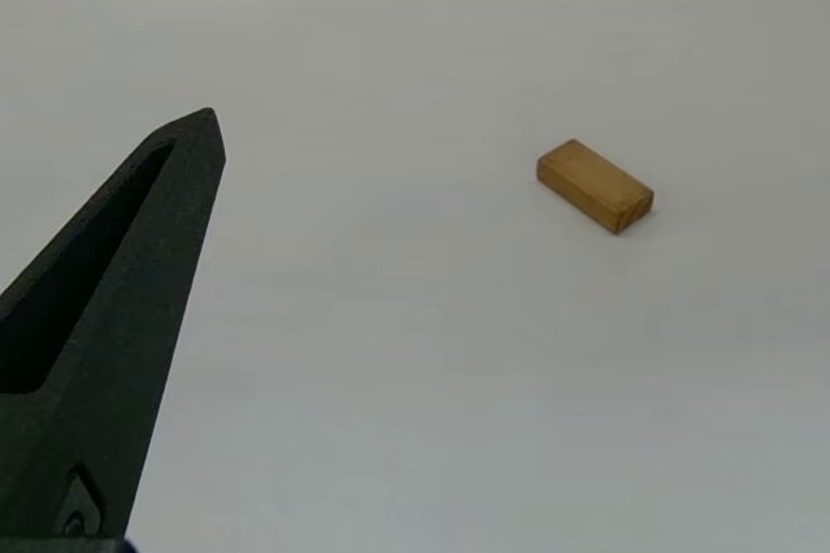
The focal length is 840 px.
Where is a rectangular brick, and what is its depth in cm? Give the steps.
Pixel: (595, 186)
Endpoints: (547, 153), (641, 218)
Size in the image = √((641 − 547)² + (218 − 153)²) = 114 px
Actual size ≈ 6.2 cm
Distance = focal length × actual size / size in the image = 840 × 6.2 / 114 = 45.7 cm
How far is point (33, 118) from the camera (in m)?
0.506
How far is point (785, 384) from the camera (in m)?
0.355
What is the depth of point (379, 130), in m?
0.494
